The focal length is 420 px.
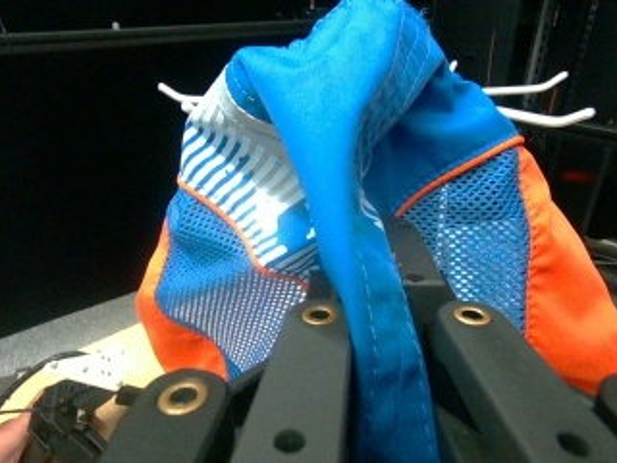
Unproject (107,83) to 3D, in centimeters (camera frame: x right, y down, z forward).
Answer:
(-58.4, -43.0, 124.2)

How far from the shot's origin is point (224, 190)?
126 mm

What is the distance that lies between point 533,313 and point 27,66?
135.8cm

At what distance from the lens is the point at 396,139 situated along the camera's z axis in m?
0.125

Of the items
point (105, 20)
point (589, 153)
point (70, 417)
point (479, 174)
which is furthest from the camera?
point (589, 153)

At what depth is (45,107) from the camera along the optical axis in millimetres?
1185

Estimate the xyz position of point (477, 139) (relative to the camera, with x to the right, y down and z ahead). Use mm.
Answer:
(51, -28, 125)

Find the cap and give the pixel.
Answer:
(375,174)

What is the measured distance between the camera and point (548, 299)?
11.6cm

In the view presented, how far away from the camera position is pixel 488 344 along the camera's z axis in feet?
0.207

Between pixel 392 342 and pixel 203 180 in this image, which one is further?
pixel 203 180

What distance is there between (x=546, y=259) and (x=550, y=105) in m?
1.964

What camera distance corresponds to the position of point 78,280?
1.476 meters

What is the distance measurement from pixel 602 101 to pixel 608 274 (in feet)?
2.443

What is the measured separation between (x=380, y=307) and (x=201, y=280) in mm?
72

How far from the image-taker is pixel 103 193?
1384 millimetres

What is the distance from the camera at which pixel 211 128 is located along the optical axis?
0.126 m

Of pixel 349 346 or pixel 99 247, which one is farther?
pixel 99 247
